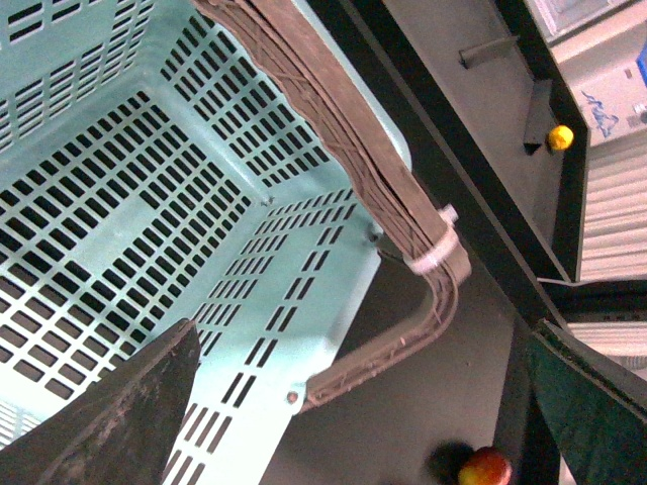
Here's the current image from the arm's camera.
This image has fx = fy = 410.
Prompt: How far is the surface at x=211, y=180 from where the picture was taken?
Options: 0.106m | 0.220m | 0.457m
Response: 0.457m

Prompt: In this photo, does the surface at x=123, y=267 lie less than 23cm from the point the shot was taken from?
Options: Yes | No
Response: No

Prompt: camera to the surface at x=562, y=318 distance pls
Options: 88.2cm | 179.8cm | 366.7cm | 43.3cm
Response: 88.2cm

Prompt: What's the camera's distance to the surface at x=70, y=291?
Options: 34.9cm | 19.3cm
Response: 34.9cm

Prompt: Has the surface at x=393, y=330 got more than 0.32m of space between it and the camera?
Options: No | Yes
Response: No

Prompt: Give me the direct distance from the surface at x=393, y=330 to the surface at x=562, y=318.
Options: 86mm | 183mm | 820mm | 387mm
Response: 820mm

